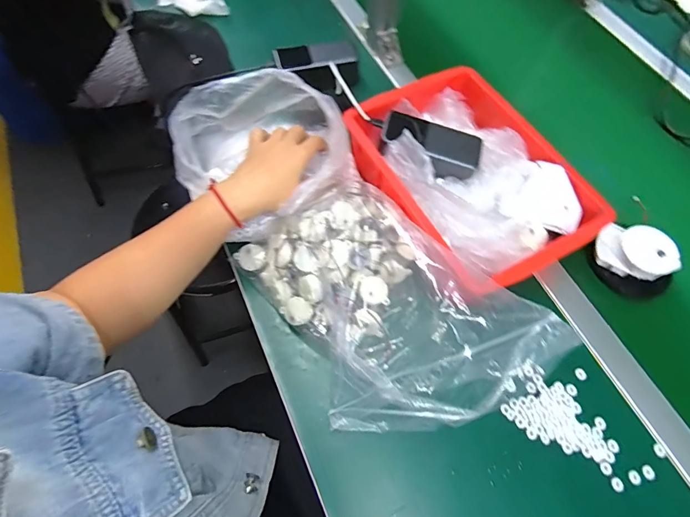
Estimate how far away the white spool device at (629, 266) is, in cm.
50.6
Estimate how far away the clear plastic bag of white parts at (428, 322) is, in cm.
43.3
